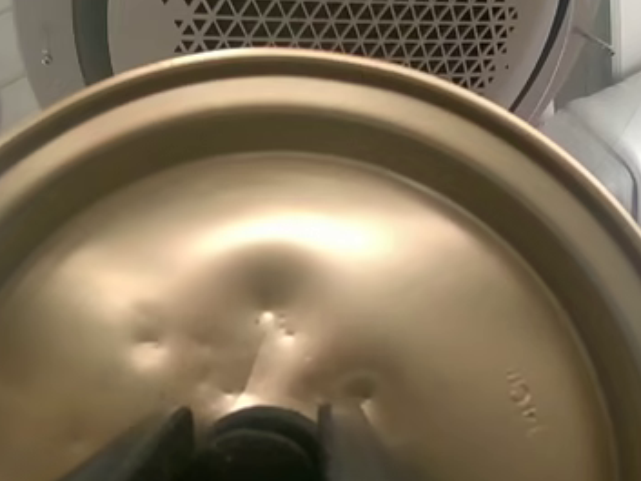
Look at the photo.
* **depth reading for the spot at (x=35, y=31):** 37.0 in
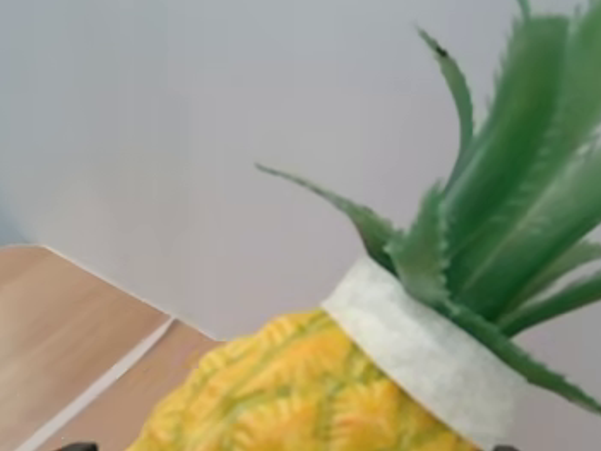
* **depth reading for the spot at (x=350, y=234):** 15.3 in
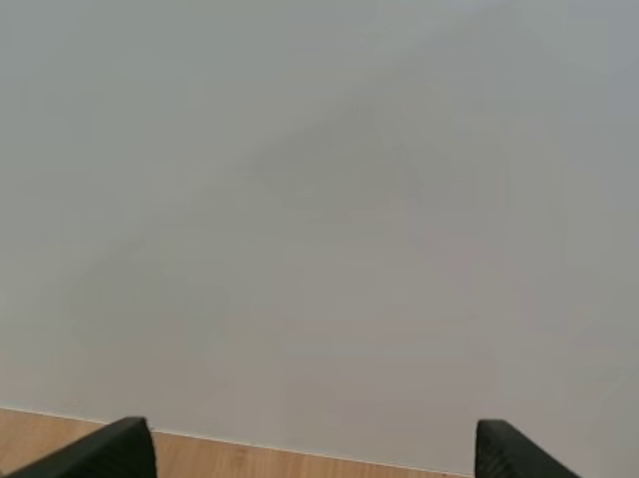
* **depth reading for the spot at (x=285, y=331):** 14.6 in
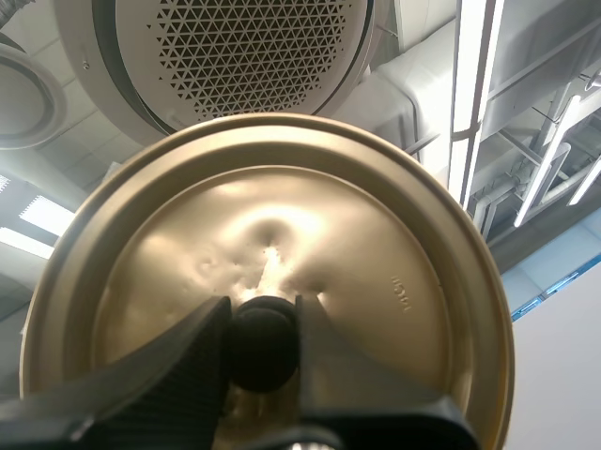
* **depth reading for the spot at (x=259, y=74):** 43.2 in
